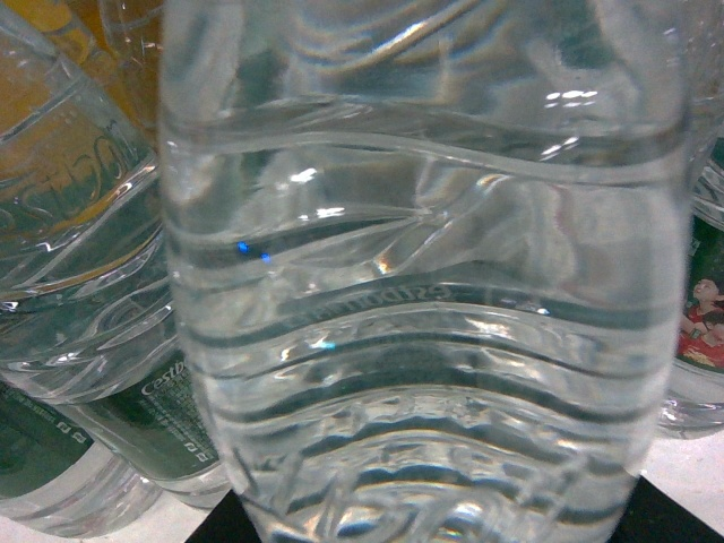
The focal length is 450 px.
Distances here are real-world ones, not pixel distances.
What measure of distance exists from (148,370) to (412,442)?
0.256ft

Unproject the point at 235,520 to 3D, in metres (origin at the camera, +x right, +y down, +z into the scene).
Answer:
(-0.018, 0.032, 0.061)

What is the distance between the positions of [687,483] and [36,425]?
232mm

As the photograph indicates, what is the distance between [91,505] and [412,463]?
0.522 ft

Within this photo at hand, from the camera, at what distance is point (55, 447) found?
14.7cm

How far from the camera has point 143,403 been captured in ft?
0.421

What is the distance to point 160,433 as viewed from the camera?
0.439ft

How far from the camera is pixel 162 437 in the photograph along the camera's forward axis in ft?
0.440

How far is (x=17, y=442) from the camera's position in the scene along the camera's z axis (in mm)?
136

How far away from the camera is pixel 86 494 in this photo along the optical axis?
0.562ft

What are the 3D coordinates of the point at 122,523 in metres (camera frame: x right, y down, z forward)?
(-0.109, 0.106, 0.198)

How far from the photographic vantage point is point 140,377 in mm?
124

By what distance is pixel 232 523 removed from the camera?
60 millimetres

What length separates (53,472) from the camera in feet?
0.500

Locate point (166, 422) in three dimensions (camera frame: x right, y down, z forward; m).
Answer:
(-0.061, 0.042, 0.135)
